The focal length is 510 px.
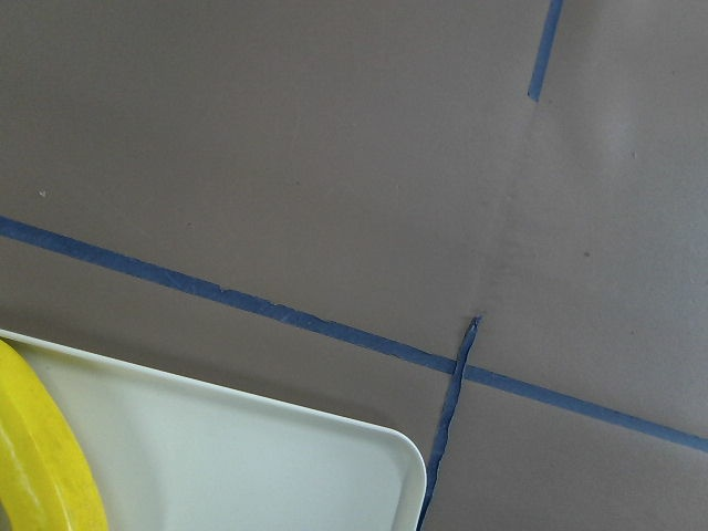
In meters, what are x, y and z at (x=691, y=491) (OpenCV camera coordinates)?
(0.266, 0.176, 0.403)

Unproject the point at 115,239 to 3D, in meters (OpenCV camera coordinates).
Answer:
(-0.137, -0.017, 0.295)

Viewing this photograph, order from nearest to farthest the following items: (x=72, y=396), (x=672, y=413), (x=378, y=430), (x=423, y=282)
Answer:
(x=72, y=396), (x=378, y=430), (x=423, y=282), (x=672, y=413)

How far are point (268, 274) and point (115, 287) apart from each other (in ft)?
0.285

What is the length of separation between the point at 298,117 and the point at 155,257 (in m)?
0.124

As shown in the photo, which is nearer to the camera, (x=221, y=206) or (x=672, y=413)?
(x=221, y=206)

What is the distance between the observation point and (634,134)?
16.04 inches

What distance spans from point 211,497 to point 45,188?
0.654 ft

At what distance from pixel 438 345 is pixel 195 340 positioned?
0.158m

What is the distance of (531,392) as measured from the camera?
14.45 inches

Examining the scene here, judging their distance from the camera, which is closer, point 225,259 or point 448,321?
point 225,259

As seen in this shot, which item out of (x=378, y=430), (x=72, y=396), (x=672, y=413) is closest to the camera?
(x=72, y=396)

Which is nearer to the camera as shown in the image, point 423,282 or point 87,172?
point 87,172

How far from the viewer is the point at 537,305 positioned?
1.221ft

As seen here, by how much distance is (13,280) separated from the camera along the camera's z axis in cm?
27.9

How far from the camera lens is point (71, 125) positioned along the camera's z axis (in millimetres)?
292

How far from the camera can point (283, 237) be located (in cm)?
32.3

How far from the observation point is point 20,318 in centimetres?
27.9

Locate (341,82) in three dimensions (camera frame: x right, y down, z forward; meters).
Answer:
(-0.009, -0.123, 0.340)

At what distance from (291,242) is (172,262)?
0.236 ft

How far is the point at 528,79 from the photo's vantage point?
0.382 metres

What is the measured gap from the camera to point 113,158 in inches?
11.71

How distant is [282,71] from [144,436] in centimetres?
23.6
